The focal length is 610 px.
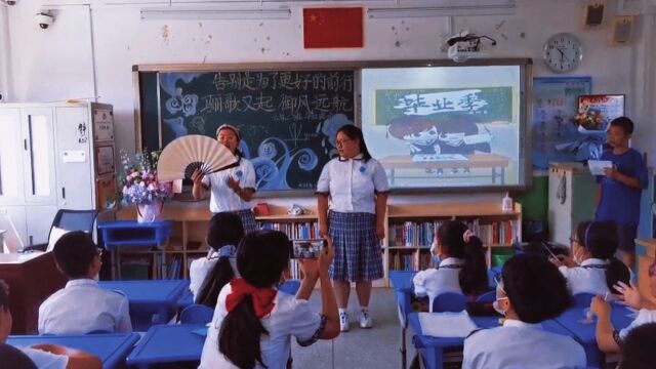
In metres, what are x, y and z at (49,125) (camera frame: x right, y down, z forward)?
(-2.47, -0.52, 5.38)

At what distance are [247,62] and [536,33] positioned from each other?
2.80 meters

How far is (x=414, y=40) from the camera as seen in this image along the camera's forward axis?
584cm

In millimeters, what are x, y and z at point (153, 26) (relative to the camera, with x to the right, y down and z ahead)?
(-1667, -1511, 5777)

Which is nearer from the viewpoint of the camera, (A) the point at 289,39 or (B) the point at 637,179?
(B) the point at 637,179

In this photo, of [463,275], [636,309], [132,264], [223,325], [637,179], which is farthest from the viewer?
[132,264]

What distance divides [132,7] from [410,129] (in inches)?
114

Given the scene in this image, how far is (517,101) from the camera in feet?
19.3

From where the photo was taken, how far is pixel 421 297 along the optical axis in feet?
10.2

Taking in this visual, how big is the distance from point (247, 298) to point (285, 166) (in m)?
4.04

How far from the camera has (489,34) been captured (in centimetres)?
585

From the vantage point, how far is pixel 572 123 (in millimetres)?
5875

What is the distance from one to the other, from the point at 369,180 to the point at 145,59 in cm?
277

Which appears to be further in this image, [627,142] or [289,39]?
[289,39]

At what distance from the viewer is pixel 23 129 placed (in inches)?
211

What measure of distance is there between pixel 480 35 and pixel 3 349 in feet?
17.4

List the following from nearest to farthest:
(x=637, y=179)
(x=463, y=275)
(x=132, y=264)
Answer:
(x=463, y=275), (x=637, y=179), (x=132, y=264)

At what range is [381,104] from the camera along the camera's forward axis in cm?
586

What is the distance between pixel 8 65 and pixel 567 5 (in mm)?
5405

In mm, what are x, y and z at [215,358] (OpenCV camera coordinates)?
(-353, 546, 1903)

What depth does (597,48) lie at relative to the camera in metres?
5.88

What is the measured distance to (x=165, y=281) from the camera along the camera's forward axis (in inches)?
133
